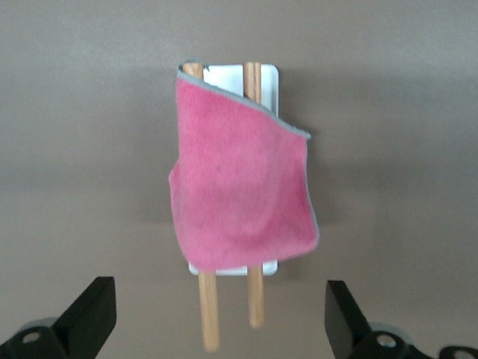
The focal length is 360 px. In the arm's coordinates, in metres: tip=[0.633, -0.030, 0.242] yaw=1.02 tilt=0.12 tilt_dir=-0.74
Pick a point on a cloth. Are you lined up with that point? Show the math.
Cloth: at (241, 187)
Where the gripper would land: (234, 210)
Gap right in the image ~ 0.006 m
Gap up in the image ~ 0.018 m
Image right, in the arm's axes = (cos(yaw), sin(yaw)) = (cos(1.02), sin(1.02)) = (0.523, 0.852)
Image up, in the arm's axes = (-sin(yaw), cos(yaw)) = (-0.852, 0.523)
Move = gap right * image right + gap up * image up = 0.006 * (0.523, 0.852) + 0.018 * (-0.852, 0.523) = (-0.012, 0.015) m
Target = tip + move = (0.633, -0.030) + (-0.012, 0.015) = (0.621, -0.015) m
Length of the move = sqrt((-0.012)**2 + 0.015**2) = 0.019 m
Lined up (within 0.02 m)? 0.019 < 0.02, so yes
